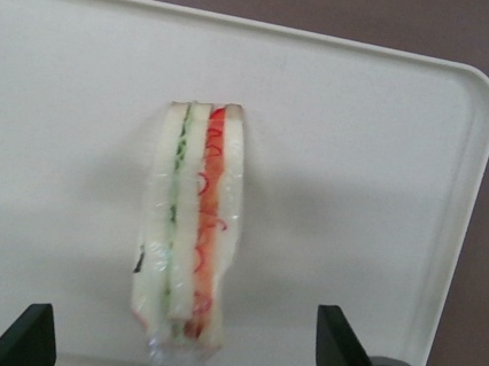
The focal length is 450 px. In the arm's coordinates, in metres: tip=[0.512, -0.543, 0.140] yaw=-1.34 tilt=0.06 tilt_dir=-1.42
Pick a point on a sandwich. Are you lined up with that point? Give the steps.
Sandwich: at (191, 231)
Going straight down, the gripper lands at: (190, 255)
Error right in the picture ≈ 0.000 m
Error up in the picture ≈ 0.009 m
Picture right, in the arm's axes = (cos(yaw), sin(yaw)) = (cos(-1.34), sin(-1.34)) = (0.229, -0.973)
Picture up, in the arm's axes = (-sin(yaw), cos(yaw)) = (0.973, 0.229)
Move = error right * picture right + error up * picture up = 0.000 * (0.229, -0.973) + 0.009 * (0.973, 0.229) = (0.009, 0.002) m
Target = tip + move = (0.512, -0.543) + (0.009, 0.002) = (0.521, -0.541) m
Distance to move = sqrt(0.009^2 + 0.002^2) = 0.009 m
Lined up (within 0.02 m)? 0.009 < 0.02, so yes
